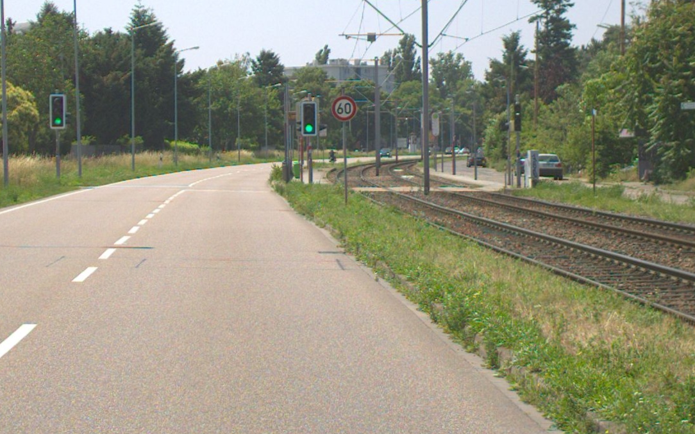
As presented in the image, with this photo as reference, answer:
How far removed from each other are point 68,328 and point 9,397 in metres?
5.21

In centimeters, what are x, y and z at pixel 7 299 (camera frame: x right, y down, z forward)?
(-342, 82, 2201)

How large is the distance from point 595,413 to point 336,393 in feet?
8.29

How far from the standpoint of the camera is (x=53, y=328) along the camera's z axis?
18565mm

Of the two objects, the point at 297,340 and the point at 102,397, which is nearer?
the point at 102,397

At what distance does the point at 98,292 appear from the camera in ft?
76.8

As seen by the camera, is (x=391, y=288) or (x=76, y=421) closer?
(x=76, y=421)

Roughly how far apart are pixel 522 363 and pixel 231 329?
4.23m

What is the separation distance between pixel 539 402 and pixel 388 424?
133cm

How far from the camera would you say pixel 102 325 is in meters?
18.7

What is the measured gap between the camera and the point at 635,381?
12963 mm

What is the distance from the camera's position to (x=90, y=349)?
16.6 m

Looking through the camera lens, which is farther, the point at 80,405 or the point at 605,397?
the point at 80,405

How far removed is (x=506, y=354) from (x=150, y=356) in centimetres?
274

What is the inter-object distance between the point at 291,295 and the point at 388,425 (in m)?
10.6

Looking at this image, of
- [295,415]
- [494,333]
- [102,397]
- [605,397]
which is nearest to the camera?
[605,397]

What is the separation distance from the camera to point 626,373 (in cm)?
1299

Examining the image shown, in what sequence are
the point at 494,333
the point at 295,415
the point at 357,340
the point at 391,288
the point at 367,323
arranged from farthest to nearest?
the point at 391,288 → the point at 367,323 → the point at 357,340 → the point at 494,333 → the point at 295,415

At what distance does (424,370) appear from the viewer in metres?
15.4

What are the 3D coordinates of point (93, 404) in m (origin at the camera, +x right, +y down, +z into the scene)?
(-1.52, 1.11, 13.09)

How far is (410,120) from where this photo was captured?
5115 cm

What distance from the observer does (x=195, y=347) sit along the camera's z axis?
55.4 ft

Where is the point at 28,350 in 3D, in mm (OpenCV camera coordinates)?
(-2408, 1003, 16523)
